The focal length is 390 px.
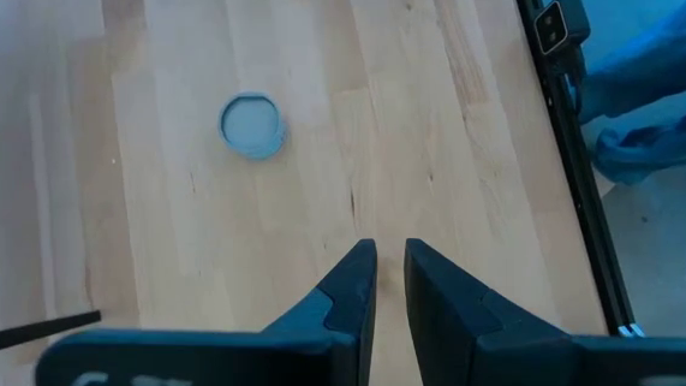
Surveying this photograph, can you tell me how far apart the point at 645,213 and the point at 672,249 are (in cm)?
13.7

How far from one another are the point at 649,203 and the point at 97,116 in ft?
4.94

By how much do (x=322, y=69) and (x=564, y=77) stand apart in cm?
26.9

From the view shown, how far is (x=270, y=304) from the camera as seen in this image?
407 millimetres

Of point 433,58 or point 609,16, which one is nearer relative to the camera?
point 433,58

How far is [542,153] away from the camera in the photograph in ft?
1.39

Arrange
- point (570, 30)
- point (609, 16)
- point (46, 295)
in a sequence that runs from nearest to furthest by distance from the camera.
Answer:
point (570, 30) → point (46, 295) → point (609, 16)

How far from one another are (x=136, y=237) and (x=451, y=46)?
407 millimetres

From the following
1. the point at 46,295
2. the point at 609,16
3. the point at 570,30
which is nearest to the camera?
the point at 570,30

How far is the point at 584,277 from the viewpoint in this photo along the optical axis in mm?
405

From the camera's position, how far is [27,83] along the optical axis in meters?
0.44

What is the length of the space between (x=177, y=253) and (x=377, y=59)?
30.5 cm

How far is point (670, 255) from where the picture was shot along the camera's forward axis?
47.63 inches

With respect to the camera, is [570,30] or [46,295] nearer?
[570,30]

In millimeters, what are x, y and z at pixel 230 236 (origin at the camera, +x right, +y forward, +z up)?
(-120, 417, -46)

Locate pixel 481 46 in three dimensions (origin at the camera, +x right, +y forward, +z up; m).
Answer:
(0.159, 0.439, 0.168)

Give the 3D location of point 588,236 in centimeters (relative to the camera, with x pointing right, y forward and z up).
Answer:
(26.3, 40.8, -4.6)

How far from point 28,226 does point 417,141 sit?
431mm

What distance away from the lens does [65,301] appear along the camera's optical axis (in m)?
0.41

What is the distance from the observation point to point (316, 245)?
1.357ft

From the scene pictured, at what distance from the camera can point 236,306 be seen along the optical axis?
1.337 ft

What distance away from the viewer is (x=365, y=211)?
417mm
